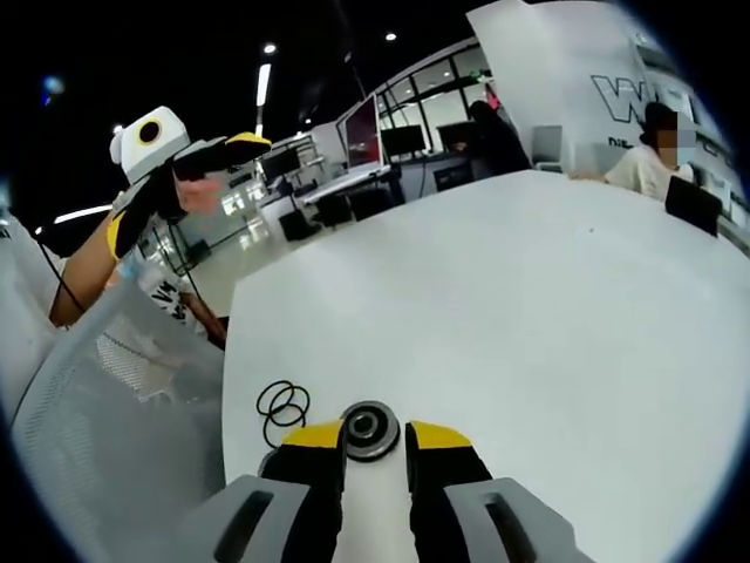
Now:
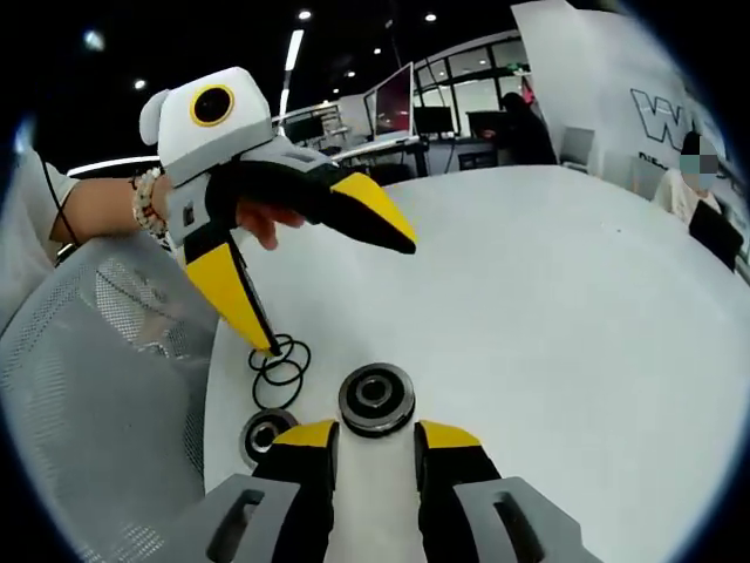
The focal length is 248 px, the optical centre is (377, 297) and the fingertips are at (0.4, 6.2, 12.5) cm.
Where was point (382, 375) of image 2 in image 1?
[370, 411]
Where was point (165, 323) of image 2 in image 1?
[170, 373]
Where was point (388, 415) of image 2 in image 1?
[377, 443]
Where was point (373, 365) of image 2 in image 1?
[361, 403]
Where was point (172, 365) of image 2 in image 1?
[186, 412]
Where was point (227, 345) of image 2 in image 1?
[236, 389]
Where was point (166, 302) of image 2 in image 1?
[168, 351]
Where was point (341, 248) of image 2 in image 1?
[326, 287]
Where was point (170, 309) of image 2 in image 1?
[176, 360]
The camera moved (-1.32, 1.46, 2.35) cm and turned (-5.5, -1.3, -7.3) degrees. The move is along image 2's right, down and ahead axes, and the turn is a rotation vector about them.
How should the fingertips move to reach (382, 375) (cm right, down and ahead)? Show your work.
Match in image 1: (370, 411)
Lens distortion: too large to triangulate
Estimated depth ≈ 13.4 cm
Right of the camera ≈ 0.3 cm
Down from the camera ≈ 4.4 cm
Offset = (right, down, depth) - fingertips = (0.3, 4.4, 13.4) - (0.4, 6.2, 12.5) = (-0.1, -1.8, 0.9) cm
Is that point where the fingertips would close? no
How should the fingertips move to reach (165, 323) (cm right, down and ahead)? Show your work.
Match in image 1: (170, 373)
Lens distortion: too large to triangulate
Estimated depth ≈ 19.9 cm
Right of the camera ≈ -23.4 cm
Down from the camera ≈ 2.8 cm
Offset = (right, down, depth) - fingertips = (-23.4, 2.8, 19.9) - (0.4, 6.2, 12.5) = (-23.8, -3.4, 7.4) cm
Is that point where the fingertips would close? no
